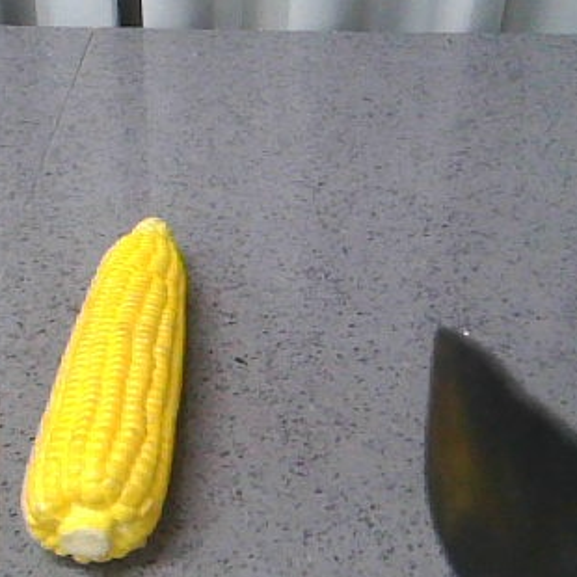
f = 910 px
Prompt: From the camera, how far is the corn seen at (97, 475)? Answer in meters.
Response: Approx. 0.304 m.

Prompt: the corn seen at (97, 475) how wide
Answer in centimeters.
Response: Approx. 4.8 cm.

